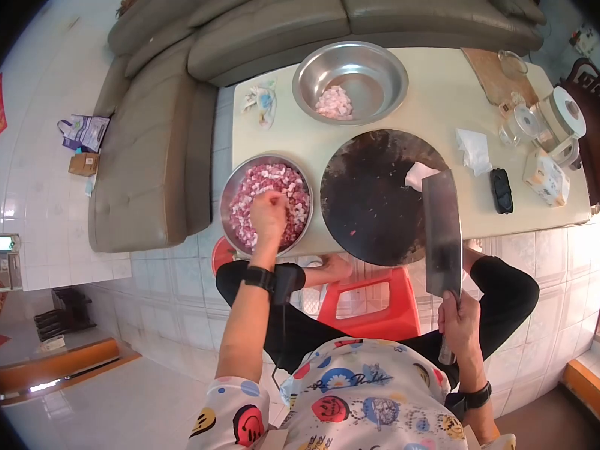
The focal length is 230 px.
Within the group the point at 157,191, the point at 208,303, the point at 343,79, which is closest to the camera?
the point at 343,79

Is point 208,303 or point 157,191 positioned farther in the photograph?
point 208,303

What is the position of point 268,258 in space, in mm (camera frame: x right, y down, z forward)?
(-58, 61, 421)

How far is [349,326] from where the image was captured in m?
0.526

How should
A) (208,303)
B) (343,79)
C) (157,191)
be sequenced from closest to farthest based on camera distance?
(343,79) → (157,191) → (208,303)

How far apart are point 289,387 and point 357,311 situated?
66.4 centimetres

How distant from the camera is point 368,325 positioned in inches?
19.82

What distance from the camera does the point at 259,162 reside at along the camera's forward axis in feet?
1.988

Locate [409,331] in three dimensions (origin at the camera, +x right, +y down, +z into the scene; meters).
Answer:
(0.257, 0.251, 0.460)

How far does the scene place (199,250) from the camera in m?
1.273

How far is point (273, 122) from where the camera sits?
62.8 centimetres

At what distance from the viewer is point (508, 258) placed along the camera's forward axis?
755mm

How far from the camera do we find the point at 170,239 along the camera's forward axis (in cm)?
88.6

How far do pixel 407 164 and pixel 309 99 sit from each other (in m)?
0.306

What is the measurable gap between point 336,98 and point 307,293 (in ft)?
2.714

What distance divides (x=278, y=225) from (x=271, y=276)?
3.99 inches

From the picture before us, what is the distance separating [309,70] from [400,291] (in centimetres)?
68.7

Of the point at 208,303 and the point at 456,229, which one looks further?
the point at 208,303

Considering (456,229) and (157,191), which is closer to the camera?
(456,229)

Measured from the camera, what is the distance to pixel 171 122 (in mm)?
891

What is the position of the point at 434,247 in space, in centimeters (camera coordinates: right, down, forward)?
(23.5, 3.7, 35.5)

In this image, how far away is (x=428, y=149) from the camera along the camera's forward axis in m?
0.452

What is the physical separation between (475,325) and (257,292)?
0.362 metres
